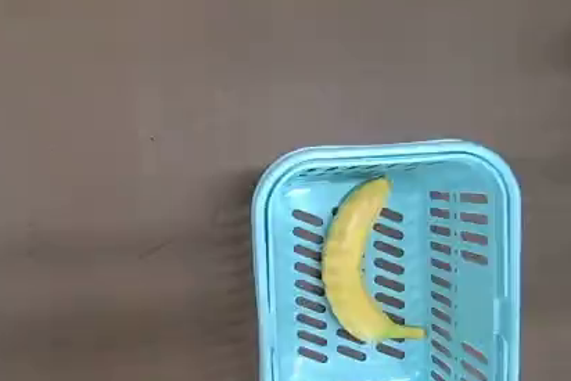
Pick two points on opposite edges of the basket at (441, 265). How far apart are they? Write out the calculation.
Actual size ≈ 19.4 cm
Opposite edges: (259, 322), (518, 310)
Size in pixels = √((518 - 259)² + (322 - 310)²) = 259 px
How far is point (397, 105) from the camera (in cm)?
52.5
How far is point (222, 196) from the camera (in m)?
0.540
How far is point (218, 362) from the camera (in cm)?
56.2
